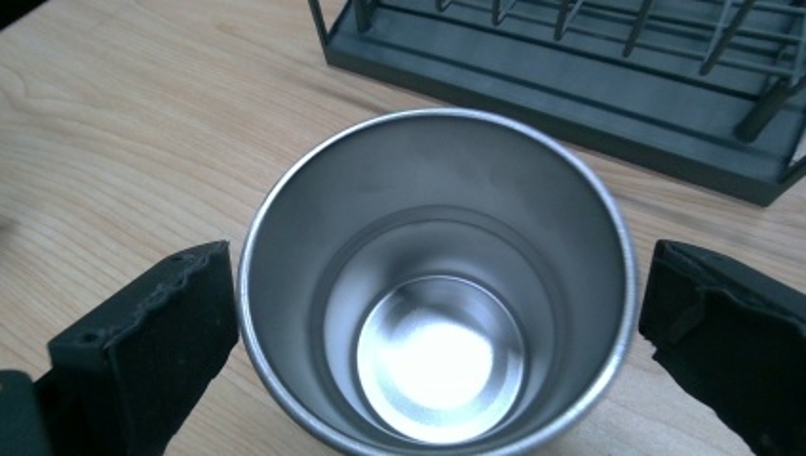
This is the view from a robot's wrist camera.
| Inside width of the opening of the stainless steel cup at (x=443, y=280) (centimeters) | 7.2 |
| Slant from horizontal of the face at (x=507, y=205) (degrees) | 73 |
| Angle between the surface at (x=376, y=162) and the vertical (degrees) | 16 |
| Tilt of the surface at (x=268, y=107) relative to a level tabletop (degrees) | 0 |
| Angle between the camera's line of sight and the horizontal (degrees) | 59 |
